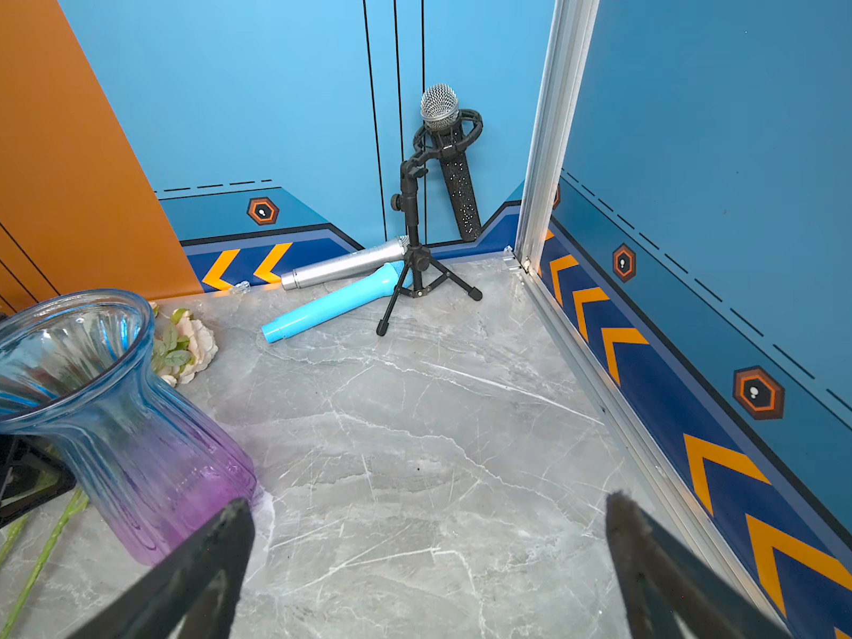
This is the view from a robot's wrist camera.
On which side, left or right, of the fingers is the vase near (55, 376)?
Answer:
Left.
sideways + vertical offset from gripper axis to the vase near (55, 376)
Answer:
Left by 9.8 in, then down by 2.1 in.
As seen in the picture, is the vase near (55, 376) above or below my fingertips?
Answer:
Above.
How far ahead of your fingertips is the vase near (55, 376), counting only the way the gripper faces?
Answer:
Approximately 5.1 in.
